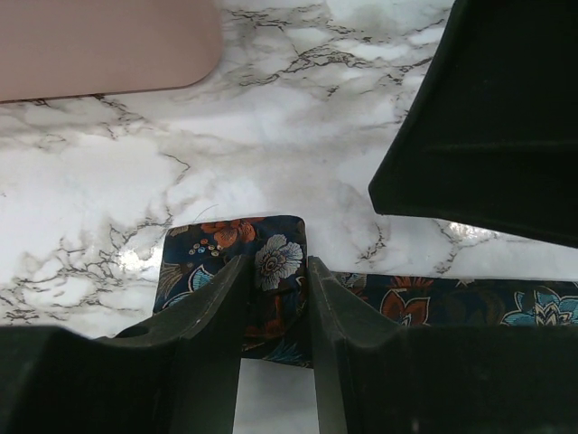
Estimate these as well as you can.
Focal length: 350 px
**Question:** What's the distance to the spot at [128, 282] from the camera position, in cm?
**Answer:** 17 centimetres.

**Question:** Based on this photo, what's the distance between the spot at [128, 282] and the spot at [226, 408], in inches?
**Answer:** 4 inches.

